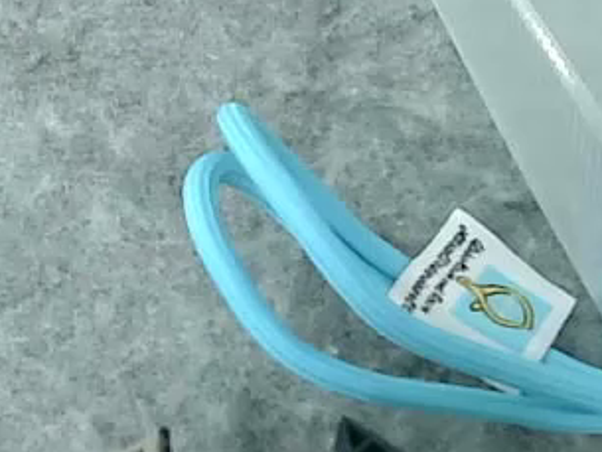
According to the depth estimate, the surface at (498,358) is 153 mm from the camera.
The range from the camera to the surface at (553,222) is 179 mm.
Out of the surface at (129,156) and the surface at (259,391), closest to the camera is the surface at (259,391).
